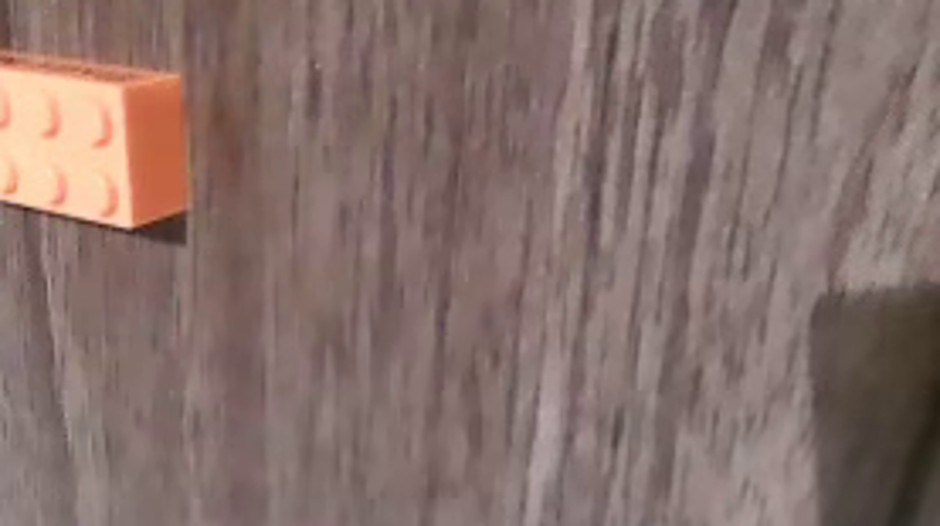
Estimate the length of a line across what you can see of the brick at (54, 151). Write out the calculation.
Actual size ≈ 1.8 cm
Edges: (47, 212), (66, 61)
Apparent size = √((66 - 47)² + (212 - 61)²) = 152 px
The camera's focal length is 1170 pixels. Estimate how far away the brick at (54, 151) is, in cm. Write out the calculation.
Distance = focal length · actual size / apparent size = 1170 · 1.8 / 152 = 13.9 cm
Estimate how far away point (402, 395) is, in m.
0.14
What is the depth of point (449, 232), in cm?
12.8
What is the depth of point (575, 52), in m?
0.11
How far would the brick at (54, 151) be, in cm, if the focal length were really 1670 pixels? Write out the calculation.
Distance = focal length · actual size / apparent size = 1670 · 1.8 / 152 = 19.8 cm
